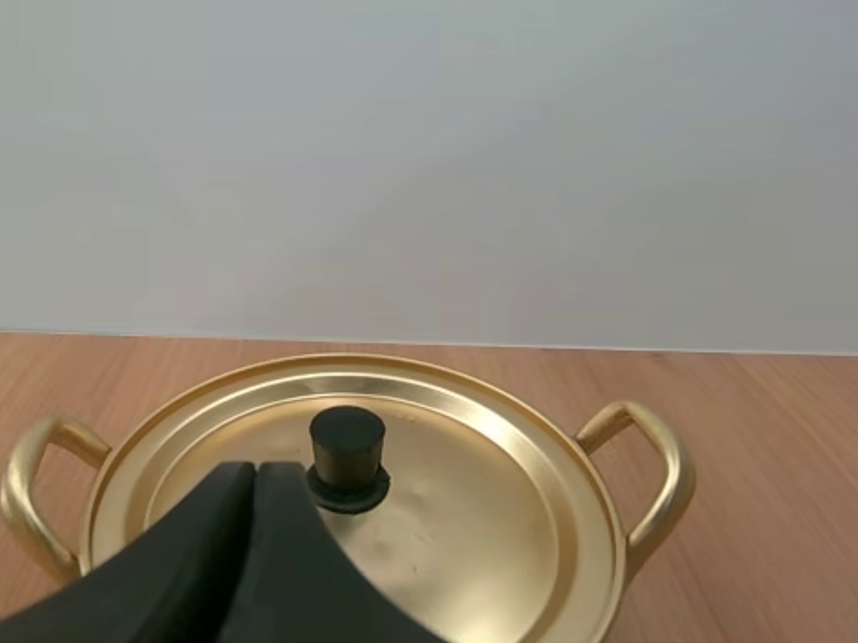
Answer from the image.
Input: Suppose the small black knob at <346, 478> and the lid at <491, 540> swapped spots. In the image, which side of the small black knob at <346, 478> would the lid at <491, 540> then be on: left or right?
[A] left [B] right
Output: A
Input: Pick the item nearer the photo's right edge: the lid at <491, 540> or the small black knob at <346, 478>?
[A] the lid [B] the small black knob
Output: A
